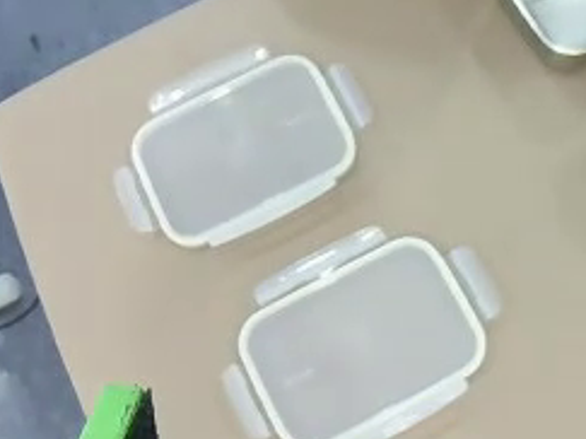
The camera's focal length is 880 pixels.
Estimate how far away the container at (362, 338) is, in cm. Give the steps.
Real size ~ 24.0 cm
Edge pixels: (232, 406), (489, 278)
Apparent size = sqrt((489 - 232)**2 + (406 - 278)**2) = 287 px
Distance from the camera = focal length * real size / apparent size = 880 * 24.0 / 287 = 73.6 cm
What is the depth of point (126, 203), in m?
0.754
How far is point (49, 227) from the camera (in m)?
0.752
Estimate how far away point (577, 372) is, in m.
0.698
